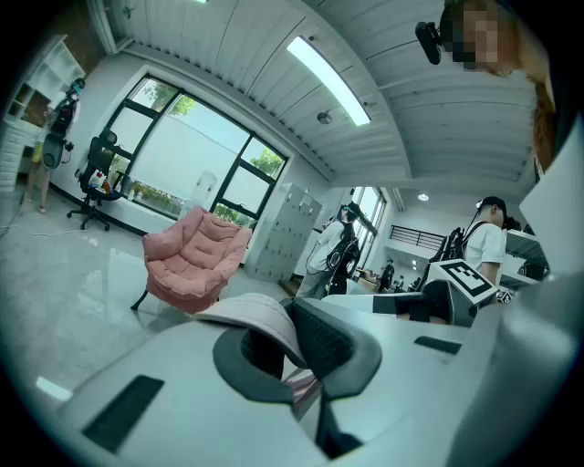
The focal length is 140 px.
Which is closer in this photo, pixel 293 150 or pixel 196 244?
pixel 196 244

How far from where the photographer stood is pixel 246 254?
263.6 centimetres

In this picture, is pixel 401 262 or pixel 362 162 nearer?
pixel 362 162

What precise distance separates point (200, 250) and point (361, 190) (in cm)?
535.3

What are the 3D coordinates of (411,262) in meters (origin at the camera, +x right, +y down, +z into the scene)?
(6.172, 1.631, 5.640)

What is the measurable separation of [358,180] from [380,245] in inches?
185.28

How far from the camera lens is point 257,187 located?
2.77m

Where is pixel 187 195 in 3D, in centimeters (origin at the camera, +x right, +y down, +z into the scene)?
(-184.2, -62.1, 210.7)

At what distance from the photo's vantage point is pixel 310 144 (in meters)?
2.68

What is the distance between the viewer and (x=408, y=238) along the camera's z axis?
5633 mm

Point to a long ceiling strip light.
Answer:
(328,80)

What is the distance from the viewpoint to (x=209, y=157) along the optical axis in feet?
7.03

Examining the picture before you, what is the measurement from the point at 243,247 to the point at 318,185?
269.5cm

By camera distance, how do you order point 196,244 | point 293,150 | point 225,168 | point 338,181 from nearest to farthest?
point 196,244 < point 225,168 < point 293,150 < point 338,181

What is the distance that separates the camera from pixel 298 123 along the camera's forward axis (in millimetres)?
2205

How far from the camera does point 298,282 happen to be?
2923mm

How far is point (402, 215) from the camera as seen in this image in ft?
19.74

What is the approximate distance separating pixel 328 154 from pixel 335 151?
215mm
